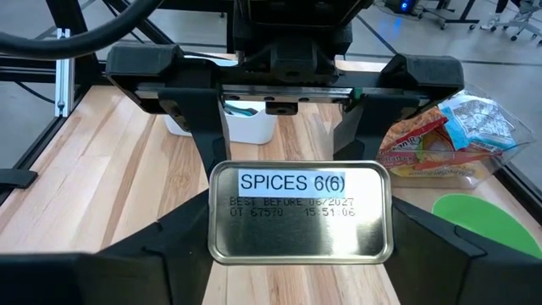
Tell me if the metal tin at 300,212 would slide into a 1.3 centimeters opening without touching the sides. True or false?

False

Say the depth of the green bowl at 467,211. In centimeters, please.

Roughly 36.1 centimeters.

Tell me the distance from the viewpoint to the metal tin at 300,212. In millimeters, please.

Roughly 88 millimeters.

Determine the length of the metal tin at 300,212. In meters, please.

Estimated 0.057 meters.

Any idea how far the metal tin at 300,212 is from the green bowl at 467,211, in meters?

Roughly 0.376 meters.

